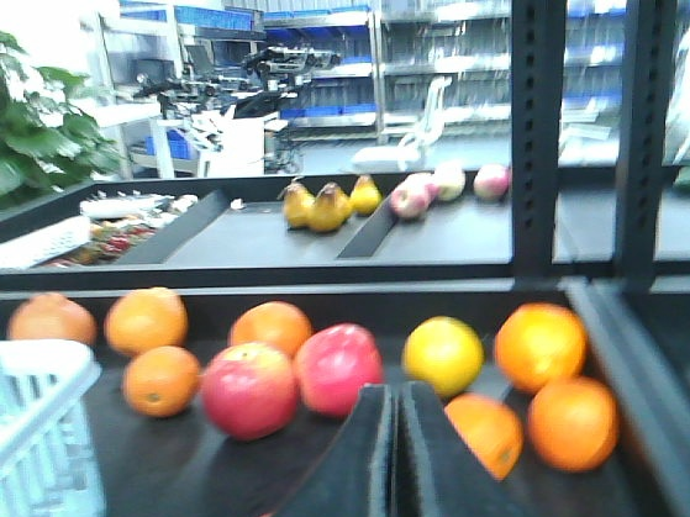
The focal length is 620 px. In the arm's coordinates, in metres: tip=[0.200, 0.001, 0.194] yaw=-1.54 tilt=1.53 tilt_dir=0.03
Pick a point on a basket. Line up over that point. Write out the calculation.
Basket: pixel (51, 481)
Going straight down, the gripper lands: below the picture
Error right in the picture ≈ -0.239 m
Error up in the picture ≈ 0.238 m
Picture right, in the arm's axes = (cos(yaw), sin(yaw)) = (cos(-1.54), sin(-1.54)) = (0.031, -1.000)
Picture up, in the arm's axes = (-sin(yaw), cos(yaw)) = (1.000, 0.031)
Move = error right × picture right + error up × picture up = -0.239 × (0.031, -1.000) + 0.238 × (1.000, 0.031) = (0.231, 0.246) m
Target = tip + move = (0.200, 0.001) + (0.231, 0.246) = (0.431, 0.247) m
Distance to move = √(0.231² + 0.246²) = 0.337 m
Lined up to begin with (within 0.02 m)? 0.337 ≥ 0.02, so no
